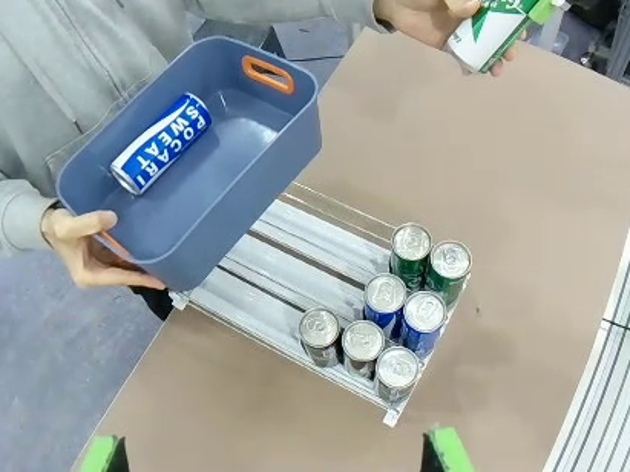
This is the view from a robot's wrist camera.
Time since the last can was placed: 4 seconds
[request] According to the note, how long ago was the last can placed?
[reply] 4 seconds ago
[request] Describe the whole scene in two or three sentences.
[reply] A person in a light grey top holds a blue bin with a blue and white can lying inside, and has a green and white can in the other hand. Below, cans stand in rows at one end of a slotted rack on a tan tabletop. Bright green gripper tips show at the edges of the view.
[request] What's the z-distance of the slim green aluminium can at column 505, row 9 from the camera in cm?
[reply] That's 47.4 cm.
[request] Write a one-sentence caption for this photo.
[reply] A person in a grey top tilts a blue bin holding a drink can above a tan table where more cans stand on a rack.
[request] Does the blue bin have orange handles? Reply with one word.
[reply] Yes
